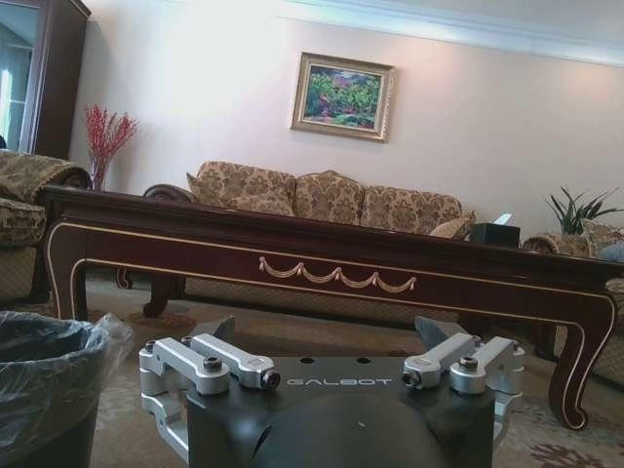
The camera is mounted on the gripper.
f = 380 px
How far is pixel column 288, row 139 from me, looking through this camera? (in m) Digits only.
3.180

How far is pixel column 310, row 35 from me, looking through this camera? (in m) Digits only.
3.185

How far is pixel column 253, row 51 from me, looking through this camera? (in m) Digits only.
3.172

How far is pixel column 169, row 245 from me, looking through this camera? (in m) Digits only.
1.084

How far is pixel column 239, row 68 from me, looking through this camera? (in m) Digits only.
3.168

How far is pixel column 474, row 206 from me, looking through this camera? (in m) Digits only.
3.194

